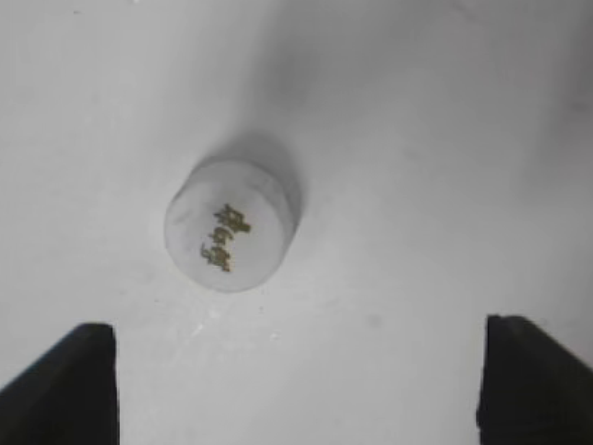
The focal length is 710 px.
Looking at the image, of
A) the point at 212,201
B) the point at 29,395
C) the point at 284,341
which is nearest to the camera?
the point at 29,395

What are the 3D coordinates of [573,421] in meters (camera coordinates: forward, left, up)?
(0.086, -0.034, -0.024)

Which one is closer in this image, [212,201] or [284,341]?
[212,201]

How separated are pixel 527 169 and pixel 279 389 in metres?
0.09

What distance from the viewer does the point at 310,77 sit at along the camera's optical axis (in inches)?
6.40

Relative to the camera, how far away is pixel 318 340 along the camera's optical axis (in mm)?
184

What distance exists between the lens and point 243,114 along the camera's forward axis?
16.8 centimetres

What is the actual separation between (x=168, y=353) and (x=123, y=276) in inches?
0.96

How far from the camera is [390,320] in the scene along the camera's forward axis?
0.18 m

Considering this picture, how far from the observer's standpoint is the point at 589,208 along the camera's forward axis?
16.1 cm

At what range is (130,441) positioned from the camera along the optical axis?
204 mm

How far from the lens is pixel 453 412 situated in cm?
18.4

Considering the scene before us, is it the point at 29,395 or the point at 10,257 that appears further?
the point at 10,257

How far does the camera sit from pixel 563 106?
0.15m

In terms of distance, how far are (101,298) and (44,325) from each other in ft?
0.07

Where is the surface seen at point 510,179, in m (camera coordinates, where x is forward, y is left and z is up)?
(0.162, -0.049, 0.010)

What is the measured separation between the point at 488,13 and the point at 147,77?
79mm

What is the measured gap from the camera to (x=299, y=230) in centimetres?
17.5

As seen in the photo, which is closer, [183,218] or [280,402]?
[183,218]

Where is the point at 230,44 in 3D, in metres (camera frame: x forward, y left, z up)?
(0.163, 0.015, 0.041)

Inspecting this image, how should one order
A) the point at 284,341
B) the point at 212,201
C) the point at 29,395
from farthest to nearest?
the point at 284,341
the point at 212,201
the point at 29,395

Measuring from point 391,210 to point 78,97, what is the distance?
8.1 cm

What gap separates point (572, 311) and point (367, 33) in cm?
8.2
